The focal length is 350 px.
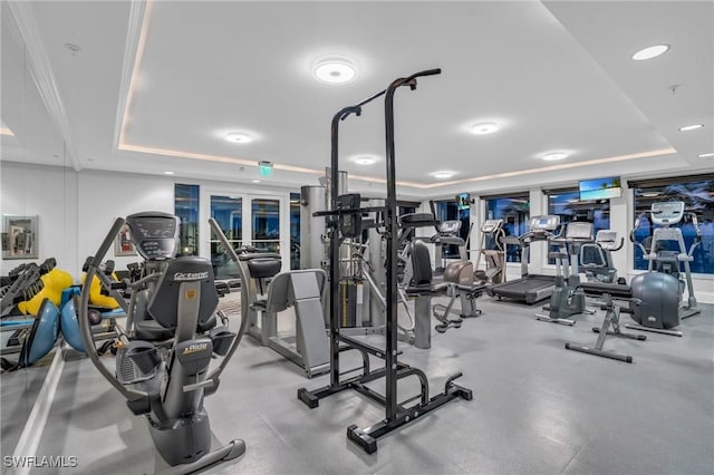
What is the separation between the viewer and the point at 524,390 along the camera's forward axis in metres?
2.72

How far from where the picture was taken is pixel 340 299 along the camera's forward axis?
14.0ft

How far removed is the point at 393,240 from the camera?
2.08m

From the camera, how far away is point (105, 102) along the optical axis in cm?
318

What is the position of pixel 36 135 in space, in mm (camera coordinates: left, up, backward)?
(2521, 802, -2725)

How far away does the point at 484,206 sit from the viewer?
9578 millimetres

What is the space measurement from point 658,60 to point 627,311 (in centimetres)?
273

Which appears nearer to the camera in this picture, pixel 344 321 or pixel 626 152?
pixel 344 321

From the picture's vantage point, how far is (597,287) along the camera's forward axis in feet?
12.4

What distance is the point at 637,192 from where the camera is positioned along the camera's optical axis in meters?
7.03

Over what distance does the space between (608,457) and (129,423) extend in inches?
114

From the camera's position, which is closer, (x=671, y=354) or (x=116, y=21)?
(x=116, y=21)

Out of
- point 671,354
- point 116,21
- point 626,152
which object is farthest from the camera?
point 626,152

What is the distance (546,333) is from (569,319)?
100 centimetres

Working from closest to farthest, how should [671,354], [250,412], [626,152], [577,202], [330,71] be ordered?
[250,412] < [330,71] < [671,354] < [626,152] < [577,202]

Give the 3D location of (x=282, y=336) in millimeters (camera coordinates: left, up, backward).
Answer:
(896, -1193, -4188)

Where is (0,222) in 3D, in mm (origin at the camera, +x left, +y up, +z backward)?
(1735, 73, -1688)

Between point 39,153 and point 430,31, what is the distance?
3.25m

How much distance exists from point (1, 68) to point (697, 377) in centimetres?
524

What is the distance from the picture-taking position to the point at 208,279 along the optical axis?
1866 millimetres

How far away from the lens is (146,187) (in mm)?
6836

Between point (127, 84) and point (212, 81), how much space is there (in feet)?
2.23

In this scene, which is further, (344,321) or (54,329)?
(344,321)
